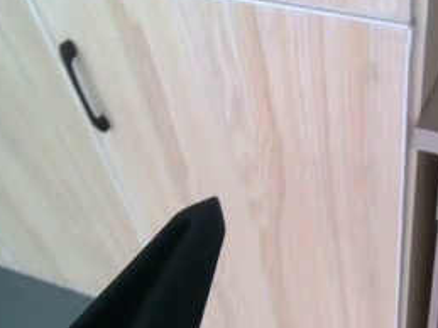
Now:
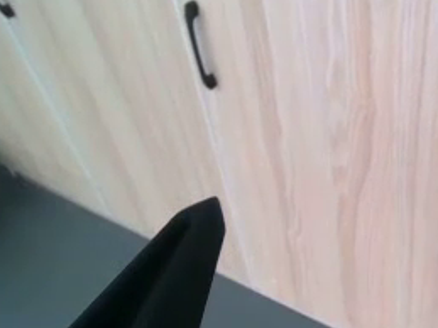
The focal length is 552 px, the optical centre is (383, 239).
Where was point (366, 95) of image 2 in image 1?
[270, 126]
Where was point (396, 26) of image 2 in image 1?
[290, 53]
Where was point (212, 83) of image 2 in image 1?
[104, 125]
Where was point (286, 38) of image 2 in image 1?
[176, 73]
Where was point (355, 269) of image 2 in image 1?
[288, 300]
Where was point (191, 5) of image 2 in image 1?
[67, 46]
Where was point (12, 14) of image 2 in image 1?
out of view
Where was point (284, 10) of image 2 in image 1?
[170, 45]
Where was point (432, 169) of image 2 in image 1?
[350, 195]
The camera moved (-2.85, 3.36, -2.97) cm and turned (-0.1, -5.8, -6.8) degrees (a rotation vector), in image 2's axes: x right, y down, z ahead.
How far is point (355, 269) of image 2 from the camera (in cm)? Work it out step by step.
In image 1: (288, 300)
Lens distortion: small
With the camera's turn undone = (288, 300) rotated by (0.1, 5.8, 6.8) degrees = (338, 290)
Disparity in y = 290 − 269 = 21 px
Pixels from centre = 290 − 239 = 51 px
Depth = (focal length × move down − pixels from centre × move ahead) / disparity = (552 × 3.36 − 51 × (-2.97)) / 21 = (1854.72 − (-151.47)) / 21 = 2006.19 / 21 = 95.5 cm
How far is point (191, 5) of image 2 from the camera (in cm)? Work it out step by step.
In image 1: (67, 46)
Lens distortion: too large to triangulate
Estimated depth ≈ 67.1 cm
